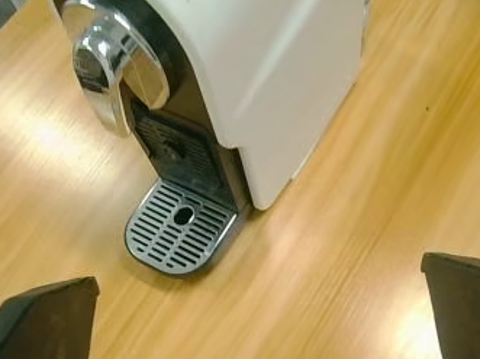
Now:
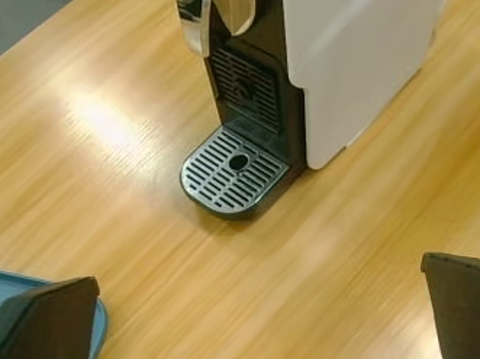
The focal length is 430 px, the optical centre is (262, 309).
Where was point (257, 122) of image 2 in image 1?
[195, 175]
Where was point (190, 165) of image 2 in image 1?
[134, 226]
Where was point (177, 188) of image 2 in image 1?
[125, 251]
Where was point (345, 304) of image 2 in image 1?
[316, 349]
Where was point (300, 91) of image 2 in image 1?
[234, 150]
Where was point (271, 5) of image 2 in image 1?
[184, 78]
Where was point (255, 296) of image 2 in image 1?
[224, 354]
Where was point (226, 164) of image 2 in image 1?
[171, 219]
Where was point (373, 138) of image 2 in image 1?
[318, 165]
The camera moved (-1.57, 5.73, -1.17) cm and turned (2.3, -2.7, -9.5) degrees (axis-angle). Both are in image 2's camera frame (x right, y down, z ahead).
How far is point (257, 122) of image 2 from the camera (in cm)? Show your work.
In image 1: (195, 175)
Lens distortion: small
Without the rotation = (195, 175) rotated by (-2.3, 2.7, 9.5) degrees = (237, 187)
Disparity in y = 187 - 122 = 65 px
Pixels from centre = 187 - 309 = -122 px
Depth = (focal length * move down - pixels from centre * move ahead) / disparity = (430 * 5.73 - (-122) * (-1.17)) / 65 = (2463.9 - 142.74) / 65 = 2321.16 / 65 = 35.7 cm
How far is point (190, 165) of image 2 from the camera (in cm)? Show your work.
In image 1: (134, 226)
Lens distortion: small
Without the rotation = (134, 226) rotated by (-2.3, 2.7, 9.5) degrees = (170, 227)
Disparity in y = 227 - 165 = 62 px
Pixels from centre = 227 - 309 = -82 px
Depth = (focal length * move down - pixels from centre * move ahead) / disparity = (430 * 5.73 - (-82) * (-1.17)) / 62 = (2463.9 - 95.94) / 62 = 2367.96 / 62 = 38.2 cm
